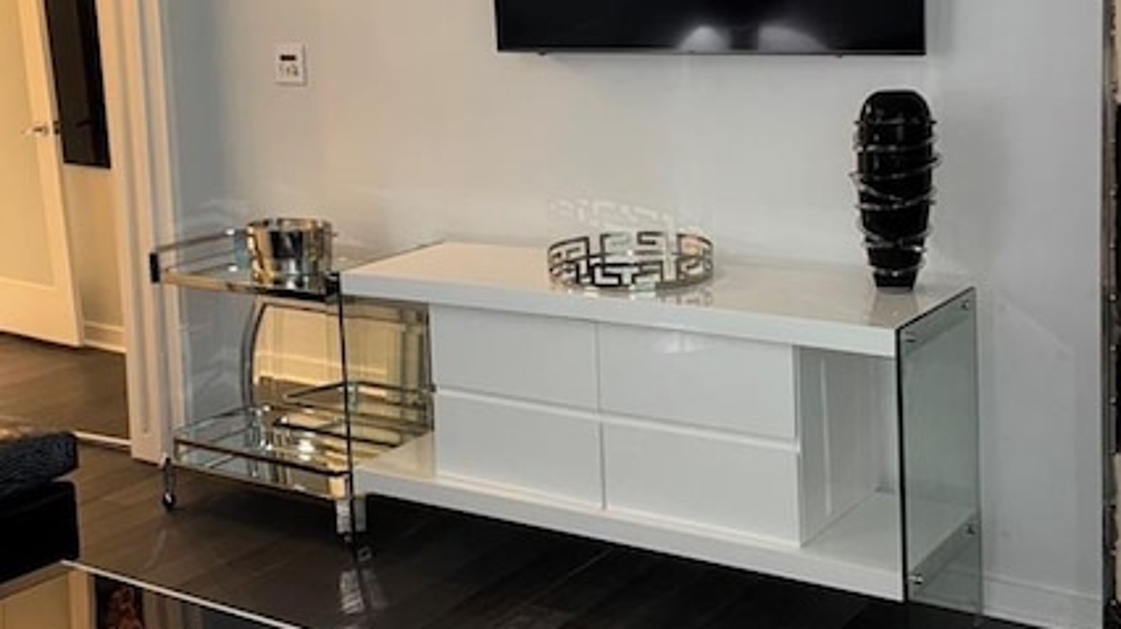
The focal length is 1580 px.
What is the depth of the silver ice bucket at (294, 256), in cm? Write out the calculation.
Opposite edges: (247, 251), (333, 251)
Actual span ≈ 22.4 cm
Span in pixels = 333 - 247 = 86 px
Distance = focal length · actual span / span in pixels = 1580 · 22.4 / 86 = 411.5 cm
